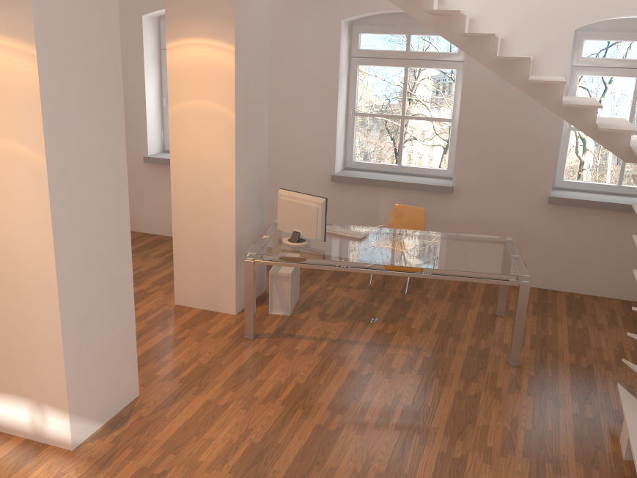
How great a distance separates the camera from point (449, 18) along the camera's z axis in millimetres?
5837

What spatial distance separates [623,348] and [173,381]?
12.2 ft

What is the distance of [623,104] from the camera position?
8050mm

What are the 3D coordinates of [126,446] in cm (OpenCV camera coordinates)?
(-117, 126, 393)

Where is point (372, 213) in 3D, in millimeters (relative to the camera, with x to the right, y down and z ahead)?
(605, -282, 7254)

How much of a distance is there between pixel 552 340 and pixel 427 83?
4.35 metres

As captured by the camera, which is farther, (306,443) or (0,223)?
(306,443)

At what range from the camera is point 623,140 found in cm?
563

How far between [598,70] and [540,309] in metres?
2.42

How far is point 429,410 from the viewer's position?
4456mm

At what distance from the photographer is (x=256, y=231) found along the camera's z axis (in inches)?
241

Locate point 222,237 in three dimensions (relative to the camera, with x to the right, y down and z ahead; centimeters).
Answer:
(-85, -2, 573)

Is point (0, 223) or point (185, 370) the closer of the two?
point (0, 223)

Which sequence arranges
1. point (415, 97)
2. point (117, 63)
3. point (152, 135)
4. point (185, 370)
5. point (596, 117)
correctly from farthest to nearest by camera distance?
point (415, 97) → point (152, 135) → point (596, 117) → point (185, 370) → point (117, 63)

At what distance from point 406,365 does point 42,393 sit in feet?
8.64

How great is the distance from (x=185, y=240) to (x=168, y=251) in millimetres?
1851

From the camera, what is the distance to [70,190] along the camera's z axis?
3.58 meters

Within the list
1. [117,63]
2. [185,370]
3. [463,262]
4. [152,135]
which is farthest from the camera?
[152,135]

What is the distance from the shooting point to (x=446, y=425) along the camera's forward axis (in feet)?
14.0

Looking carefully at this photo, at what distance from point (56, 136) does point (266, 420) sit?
7.17 ft

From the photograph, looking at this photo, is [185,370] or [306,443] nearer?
[306,443]

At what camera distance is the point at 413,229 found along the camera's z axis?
662 centimetres

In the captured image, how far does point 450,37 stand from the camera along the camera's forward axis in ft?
19.3
